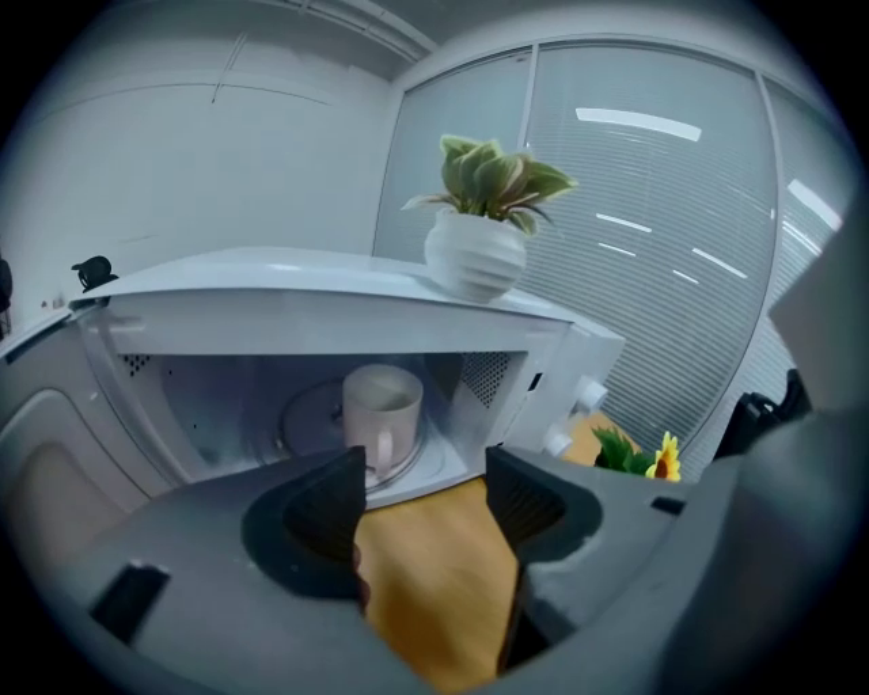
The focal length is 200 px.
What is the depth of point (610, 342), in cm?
16.5
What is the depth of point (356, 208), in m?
1.395
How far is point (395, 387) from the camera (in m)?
0.209
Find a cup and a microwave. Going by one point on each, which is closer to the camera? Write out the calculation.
Cup: pixel (378, 425), depth ≈ 16.9 cm
Microwave: pixel (273, 341), depth ≈ 7.6 cm
Compare the depths: 7.6 < 16.9
Answer: microwave
